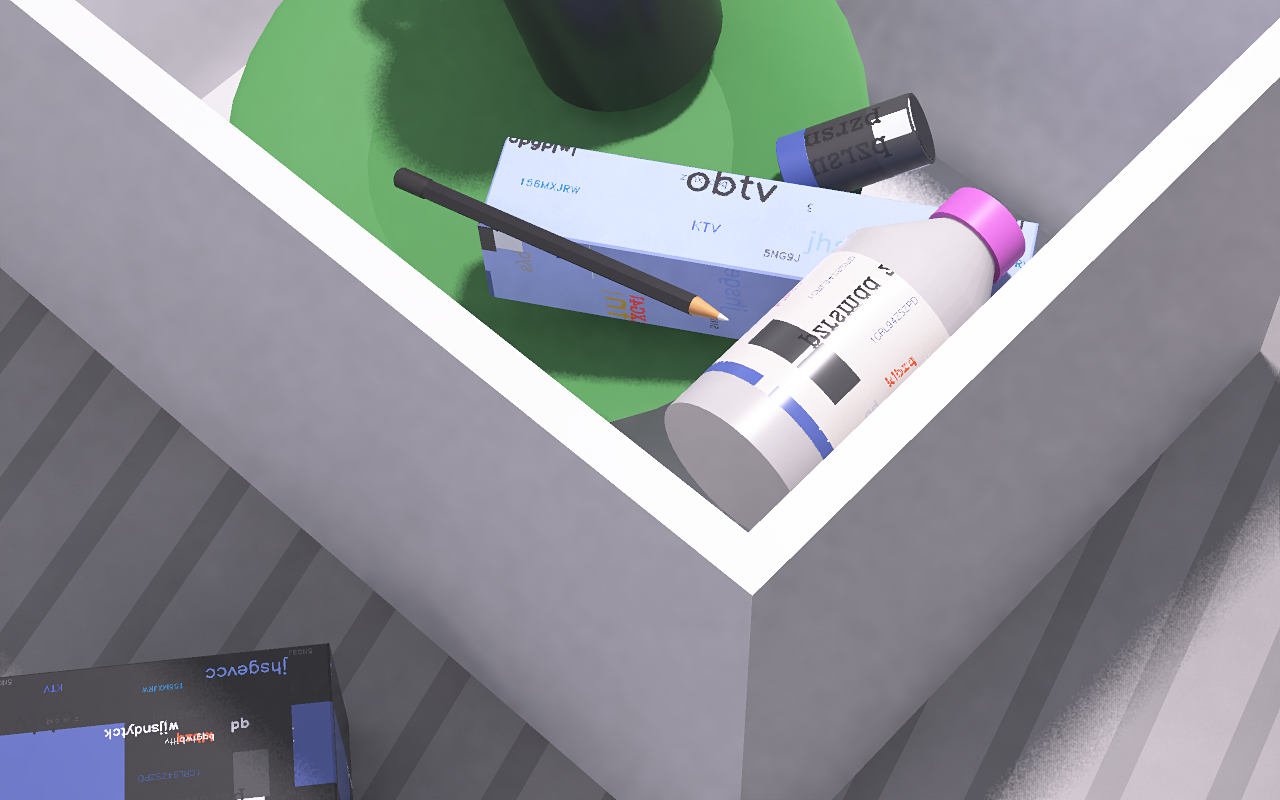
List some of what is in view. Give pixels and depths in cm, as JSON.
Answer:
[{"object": "pencil", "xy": [554, 244], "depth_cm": 85.0}]

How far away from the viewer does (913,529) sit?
0.765 m

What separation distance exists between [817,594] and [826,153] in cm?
21.8

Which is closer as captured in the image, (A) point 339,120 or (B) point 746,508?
(B) point 746,508

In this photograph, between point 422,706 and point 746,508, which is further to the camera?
point 422,706

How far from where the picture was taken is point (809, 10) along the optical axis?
37.38 inches

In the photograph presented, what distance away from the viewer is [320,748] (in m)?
0.833

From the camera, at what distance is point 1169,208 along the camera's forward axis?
2.523 feet

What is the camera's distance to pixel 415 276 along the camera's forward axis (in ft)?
2.426

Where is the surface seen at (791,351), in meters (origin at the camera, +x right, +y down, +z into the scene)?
(0.046, -0.015, 0.781)

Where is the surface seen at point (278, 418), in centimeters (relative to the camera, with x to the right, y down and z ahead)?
(-12.3, 0.6, 88.1)

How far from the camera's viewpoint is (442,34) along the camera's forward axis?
3.203ft

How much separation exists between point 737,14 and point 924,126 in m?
0.098

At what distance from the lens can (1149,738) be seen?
90.1 centimetres

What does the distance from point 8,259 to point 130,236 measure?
14.8 centimetres

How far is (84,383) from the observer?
3.224 feet

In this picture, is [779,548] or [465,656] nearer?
[779,548]

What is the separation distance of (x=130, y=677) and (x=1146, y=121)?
15.81 inches
